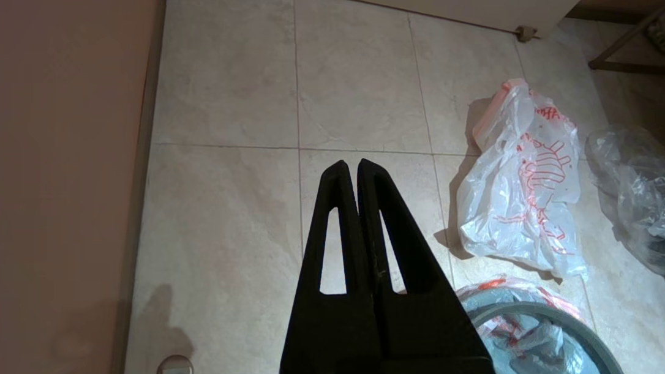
Let me know the depth of the surface at 483,97.

Roughly 105.0 centimetres.

Camera-to-surface at 135,204 range?

Roughly 72.4 centimetres.

For this image, determine the depth of the surface at 168,276.

Roughly 72.2 centimetres.

how far the surface at 196,301 from the surface at 168,276

Roughly 7.1 centimetres.

Give me the range from the camera to the surface at 264,324.

Roughly 72.3 centimetres.

